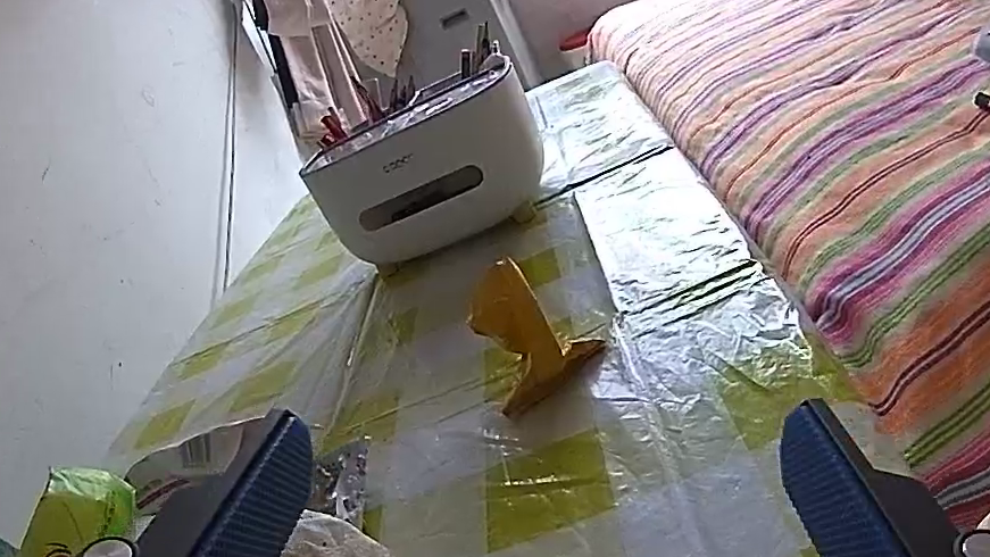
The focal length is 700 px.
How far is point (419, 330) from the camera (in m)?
0.494
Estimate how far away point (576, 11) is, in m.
2.709
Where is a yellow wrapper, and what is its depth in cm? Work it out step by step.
Location: (530, 340)
Edge pixels: (478, 283), (563, 386)
Size in the image = √((563 - 478)² + (386 - 283)²) = 134 px
Actual size ≈ 6.9 cm
Distance from the camera = focal length × actual size / size in the image = 700 × 6.9 / 134 = 36.0 cm
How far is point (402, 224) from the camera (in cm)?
58.7
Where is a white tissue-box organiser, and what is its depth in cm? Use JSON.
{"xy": [427, 169], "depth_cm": 56.3}
